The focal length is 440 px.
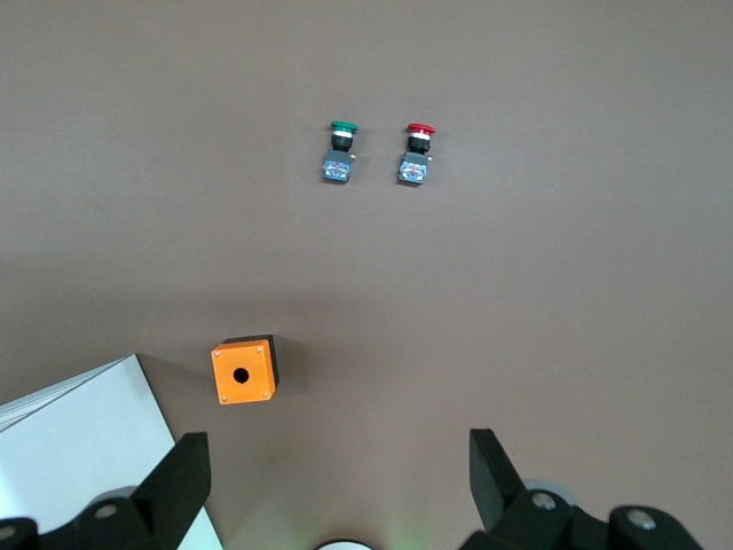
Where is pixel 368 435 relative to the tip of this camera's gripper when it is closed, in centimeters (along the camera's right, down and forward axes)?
(0.9, 18.6, 52.0)

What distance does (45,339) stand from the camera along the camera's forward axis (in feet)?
2.184

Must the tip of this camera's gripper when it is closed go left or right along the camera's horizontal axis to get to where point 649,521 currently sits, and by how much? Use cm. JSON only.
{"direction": "right", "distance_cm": 7.0}

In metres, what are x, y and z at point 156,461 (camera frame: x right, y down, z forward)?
(-0.300, 0.260, 0.619)

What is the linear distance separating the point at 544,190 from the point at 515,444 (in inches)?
15.17

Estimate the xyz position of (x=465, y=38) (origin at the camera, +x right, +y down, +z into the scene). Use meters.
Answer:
(0.132, -0.326, 0.602)

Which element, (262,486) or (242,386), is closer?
(242,386)

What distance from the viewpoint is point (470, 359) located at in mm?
664

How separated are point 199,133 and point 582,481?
2.559 feet

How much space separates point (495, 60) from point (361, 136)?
0.693 feet

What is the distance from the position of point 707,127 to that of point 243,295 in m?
0.699

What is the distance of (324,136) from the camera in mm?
623

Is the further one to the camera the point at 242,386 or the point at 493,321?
the point at 493,321

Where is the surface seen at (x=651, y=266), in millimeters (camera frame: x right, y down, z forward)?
(410, -15, 640)

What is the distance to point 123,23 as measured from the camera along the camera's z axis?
60.5cm

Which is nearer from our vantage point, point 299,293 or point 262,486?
point 299,293

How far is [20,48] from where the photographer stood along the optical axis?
610 mm

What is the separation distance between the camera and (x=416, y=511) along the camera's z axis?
0.700 metres

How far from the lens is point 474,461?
144mm

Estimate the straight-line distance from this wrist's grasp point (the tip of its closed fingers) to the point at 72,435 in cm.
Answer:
46.8

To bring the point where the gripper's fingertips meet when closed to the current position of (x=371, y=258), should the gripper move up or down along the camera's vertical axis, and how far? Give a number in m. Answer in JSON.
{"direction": "up", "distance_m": 0.086}

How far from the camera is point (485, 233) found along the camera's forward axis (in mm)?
638

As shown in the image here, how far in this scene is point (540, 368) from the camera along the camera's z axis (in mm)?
664

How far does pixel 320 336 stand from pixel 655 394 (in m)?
0.516

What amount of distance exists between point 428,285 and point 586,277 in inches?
9.10
